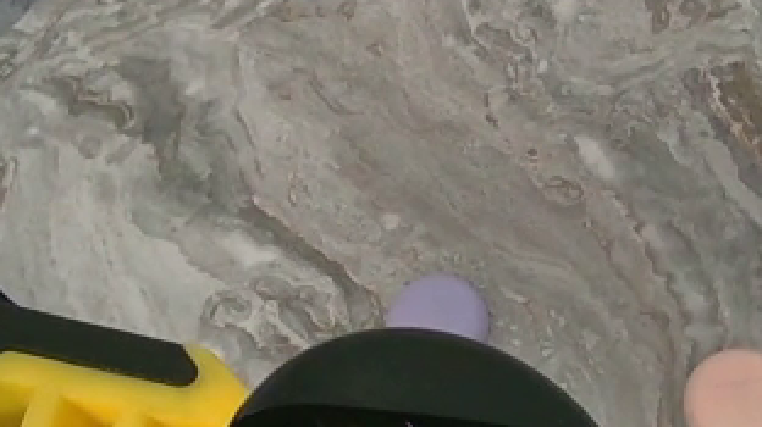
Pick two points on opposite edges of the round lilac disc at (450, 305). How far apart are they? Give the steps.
Actual size ≈ 4.6 cm
Edges: (397, 296), (488, 312)
Size in pixels = √((488 - 397)² + (312 - 296)²) = 92 px
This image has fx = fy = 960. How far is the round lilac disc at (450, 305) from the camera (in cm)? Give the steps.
Depth = focal length · actual size / size in pixels = 960 · 4.6 / 92 = 48.0 cm
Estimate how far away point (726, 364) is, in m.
0.408
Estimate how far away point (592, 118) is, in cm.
52.3
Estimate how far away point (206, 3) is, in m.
0.660
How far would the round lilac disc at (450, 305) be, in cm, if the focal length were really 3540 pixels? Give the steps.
Depth = focal length · actual size / size in pixels = 3540 · 4.6 / 92 = 177.0 cm
